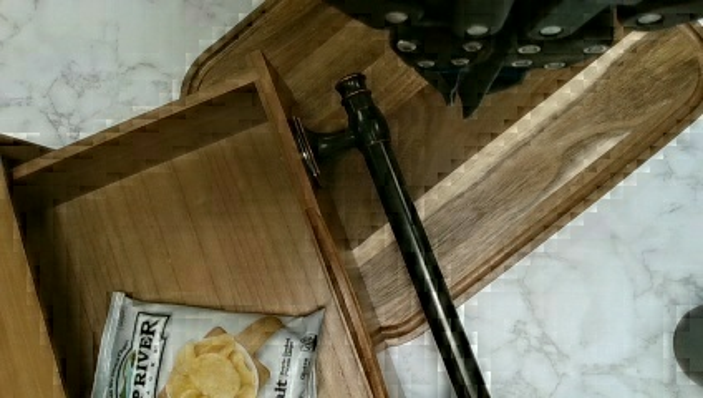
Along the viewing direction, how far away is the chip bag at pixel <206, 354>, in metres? 0.385 metres
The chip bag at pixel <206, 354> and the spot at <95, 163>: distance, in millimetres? 174 millimetres
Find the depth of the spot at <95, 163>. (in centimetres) 40.7 centimetres
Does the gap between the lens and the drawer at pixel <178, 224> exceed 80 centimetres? No
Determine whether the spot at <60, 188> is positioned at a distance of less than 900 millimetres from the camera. Yes
